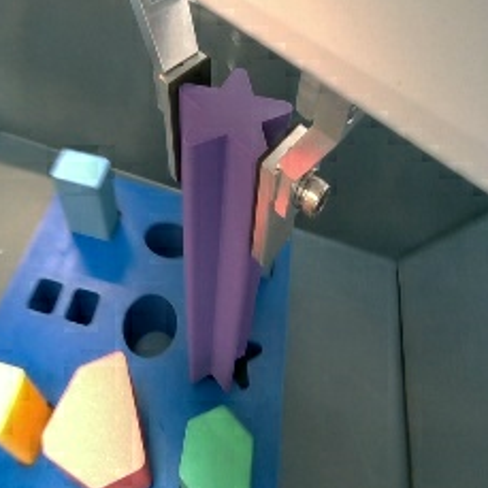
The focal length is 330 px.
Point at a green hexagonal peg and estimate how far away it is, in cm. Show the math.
Location: (218, 450)
Opposite edges: (182, 465), (250, 470)
Size in pixels = √((250 − 182)² + (470 − 465)²) = 68 px
Real size ≈ 3.6 cm
Depth = focal length × real size / size in pixels = 330 × 3.6 / 68 = 17.5 cm
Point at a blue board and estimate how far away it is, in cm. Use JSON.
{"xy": [39, 324], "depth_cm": 25.9}
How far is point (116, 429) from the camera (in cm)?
17.9
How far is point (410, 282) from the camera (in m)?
0.344
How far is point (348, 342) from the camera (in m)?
0.324
